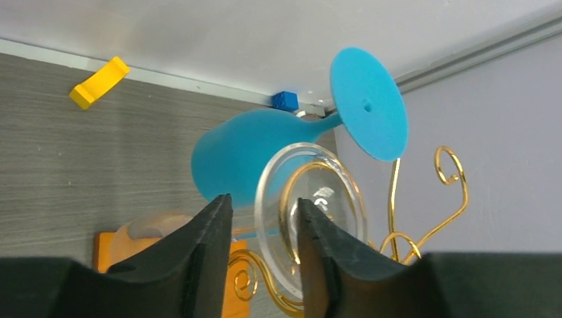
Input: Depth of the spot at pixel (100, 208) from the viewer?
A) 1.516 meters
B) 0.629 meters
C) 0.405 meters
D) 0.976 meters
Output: C
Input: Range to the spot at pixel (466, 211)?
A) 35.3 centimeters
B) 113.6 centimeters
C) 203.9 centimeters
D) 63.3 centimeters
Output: D
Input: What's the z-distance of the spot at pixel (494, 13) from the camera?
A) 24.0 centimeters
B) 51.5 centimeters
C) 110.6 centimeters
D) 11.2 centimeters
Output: B
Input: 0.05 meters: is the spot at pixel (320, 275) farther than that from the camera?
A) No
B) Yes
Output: B
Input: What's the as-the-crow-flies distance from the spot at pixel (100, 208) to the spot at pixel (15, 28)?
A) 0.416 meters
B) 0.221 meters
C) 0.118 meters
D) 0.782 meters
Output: B
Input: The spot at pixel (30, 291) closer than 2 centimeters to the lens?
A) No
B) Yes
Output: A
